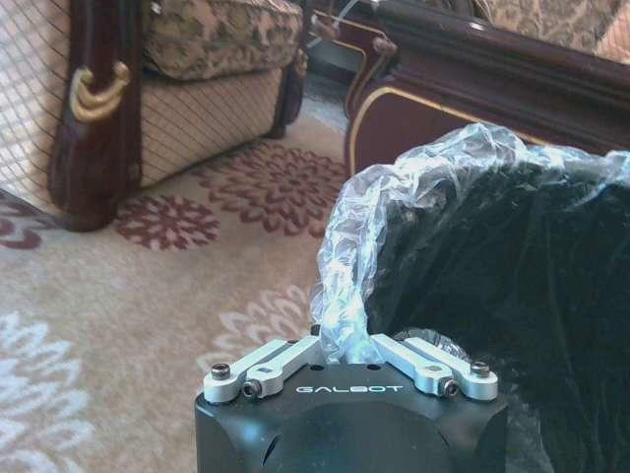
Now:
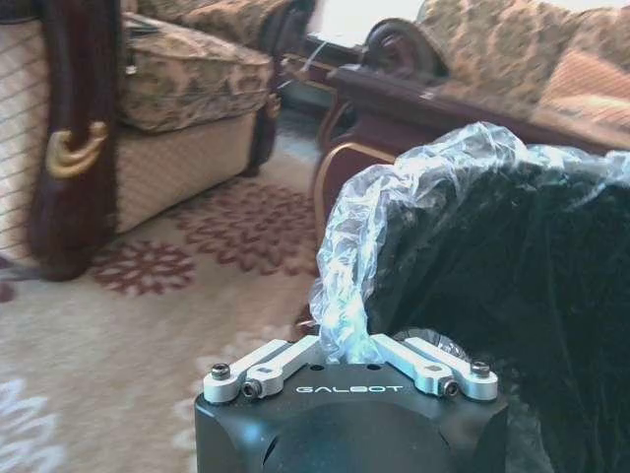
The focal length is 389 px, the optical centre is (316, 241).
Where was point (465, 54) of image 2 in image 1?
[508, 13]
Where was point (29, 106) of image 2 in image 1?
[49, 42]
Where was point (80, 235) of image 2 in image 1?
[103, 184]
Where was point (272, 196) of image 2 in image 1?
[298, 158]
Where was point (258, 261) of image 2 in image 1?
[282, 222]
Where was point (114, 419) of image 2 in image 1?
[137, 368]
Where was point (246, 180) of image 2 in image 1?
[272, 142]
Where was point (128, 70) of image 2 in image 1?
[153, 7]
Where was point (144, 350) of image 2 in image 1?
[167, 303]
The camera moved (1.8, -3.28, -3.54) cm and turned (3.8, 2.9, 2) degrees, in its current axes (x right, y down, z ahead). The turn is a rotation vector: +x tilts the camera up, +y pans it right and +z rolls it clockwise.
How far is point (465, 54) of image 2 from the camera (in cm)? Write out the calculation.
In image 1: (508, 13)
Lens distortion: small
Without the rotation = (508, 13) rotated by (-3.8, -2.9, -2) degrees = (471, 45)
Disparity in y = 45 - 54 = -9 px, too small to triangulate
Depth by eye ≈ 203.7 cm
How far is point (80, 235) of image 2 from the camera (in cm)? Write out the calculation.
In image 1: (103, 184)
Lens distortion: small
Without the rotation = (103, 184) rotated by (-3.8, -2.9, -2) degrees = (77, 217)
Disparity in y = 217 - 235 = -18 px
Pixels from centre = 217 - 241 = -24 px
Depth = (focal length * move down - pixels from centre * move ahead) / disparity = (389 * (-3.28) - (-24) * (-3.54)) / (-18) = (-1275.92 - 84.96) / (-18) = -1360.88 / (-18) = 75.6 cm
